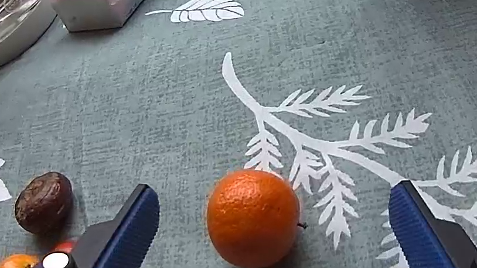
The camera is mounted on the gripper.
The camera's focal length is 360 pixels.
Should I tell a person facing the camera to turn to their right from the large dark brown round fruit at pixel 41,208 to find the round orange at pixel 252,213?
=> No
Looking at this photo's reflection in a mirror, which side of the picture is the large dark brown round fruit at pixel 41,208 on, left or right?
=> Right
